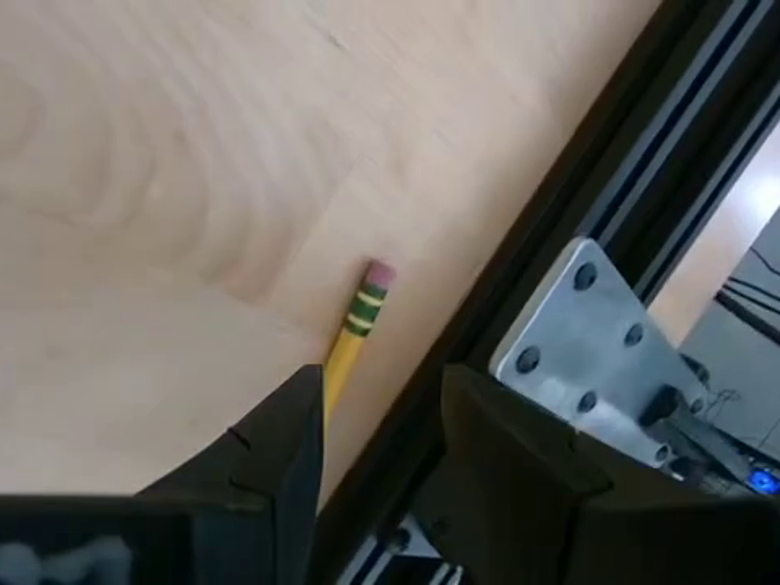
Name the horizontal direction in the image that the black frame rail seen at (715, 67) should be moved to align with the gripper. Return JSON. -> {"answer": "left"}
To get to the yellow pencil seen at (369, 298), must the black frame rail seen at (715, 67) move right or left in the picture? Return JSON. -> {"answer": "left"}
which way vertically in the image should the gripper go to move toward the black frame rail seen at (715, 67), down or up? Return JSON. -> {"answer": "up"}
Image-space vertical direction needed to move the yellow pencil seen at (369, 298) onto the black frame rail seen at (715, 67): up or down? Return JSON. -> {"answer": "up"}
